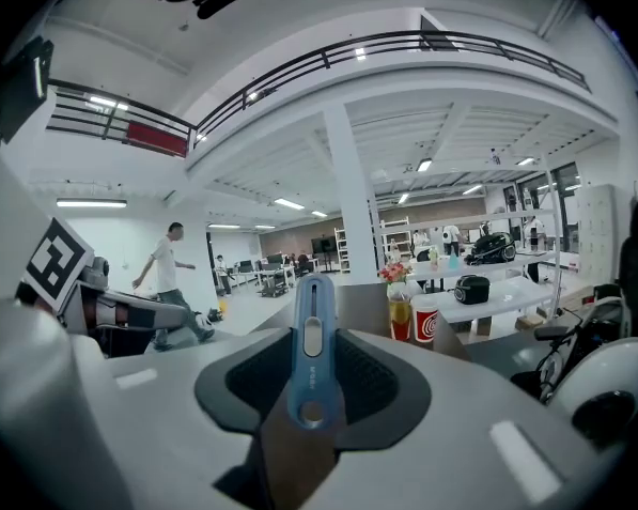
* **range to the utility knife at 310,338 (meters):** 0.10
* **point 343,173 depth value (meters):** 1.20
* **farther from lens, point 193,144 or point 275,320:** point 193,144
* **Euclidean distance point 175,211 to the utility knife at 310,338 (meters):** 4.13
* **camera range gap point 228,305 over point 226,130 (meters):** 2.55
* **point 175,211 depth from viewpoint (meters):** 2.70
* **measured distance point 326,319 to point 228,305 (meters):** 4.82
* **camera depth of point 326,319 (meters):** 0.10
